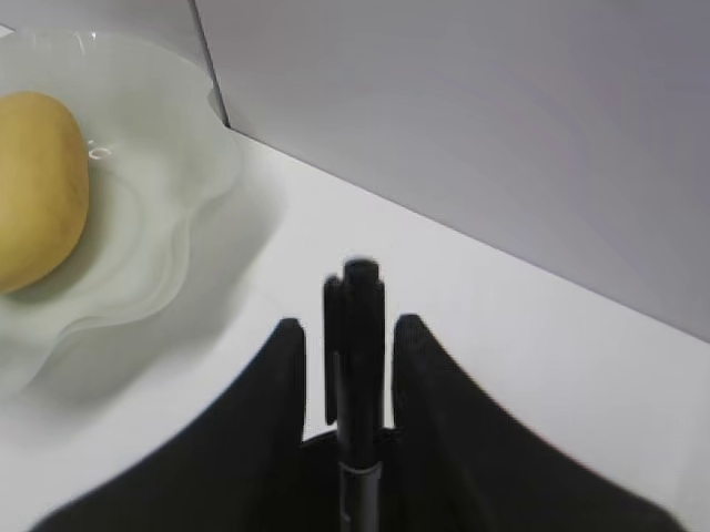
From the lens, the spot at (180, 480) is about 6.4 cm away.
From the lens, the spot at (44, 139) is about 27.8 cm away.
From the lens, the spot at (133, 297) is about 28.0 cm away.
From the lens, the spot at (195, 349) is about 26.7 cm away.
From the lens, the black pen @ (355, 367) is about 11.5 cm away.
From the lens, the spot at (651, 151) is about 20.4 cm away.
